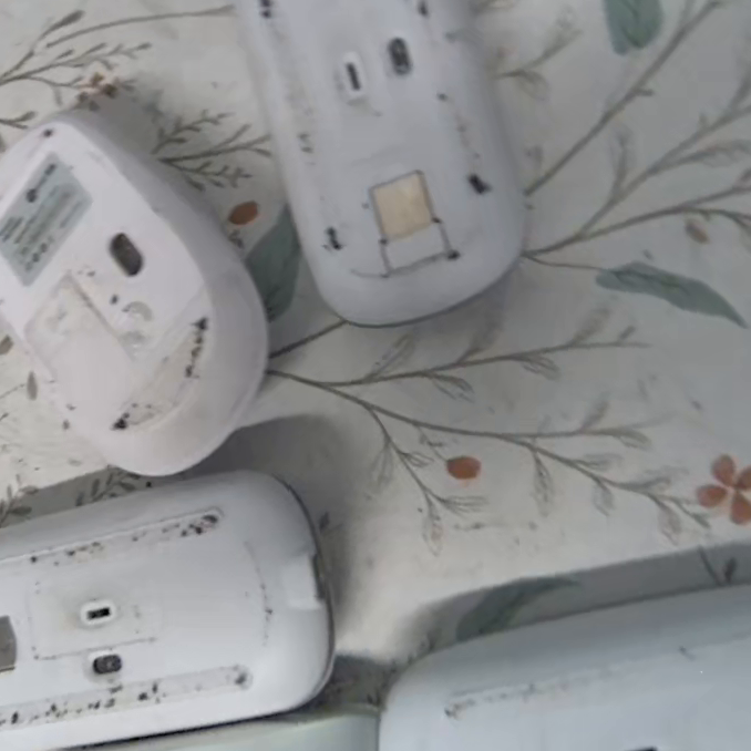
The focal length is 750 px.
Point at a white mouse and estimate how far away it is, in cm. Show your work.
Location: (116, 283)
Edge pixels: (16, 143), (224, 438)
Apparent size = √((224 - 16)² + (438 - 143)²) = 361 px
Physical size ≈ 9.1 cm
Distance = focal length · physical size / apparent size = 750 · 9.1 / 361 = 18.9 cm
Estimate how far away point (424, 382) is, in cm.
19.4
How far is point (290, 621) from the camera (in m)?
0.17
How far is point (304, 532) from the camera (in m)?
0.17
